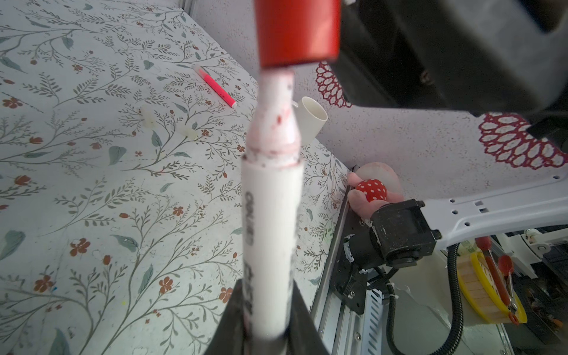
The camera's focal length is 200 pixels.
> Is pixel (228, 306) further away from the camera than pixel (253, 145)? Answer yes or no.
Yes
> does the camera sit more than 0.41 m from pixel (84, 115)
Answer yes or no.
No
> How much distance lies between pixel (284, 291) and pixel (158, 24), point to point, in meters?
0.656 m
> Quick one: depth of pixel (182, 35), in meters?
0.536 m
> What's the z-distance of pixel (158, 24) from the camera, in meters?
0.505 m
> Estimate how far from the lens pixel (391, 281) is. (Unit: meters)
0.426 m
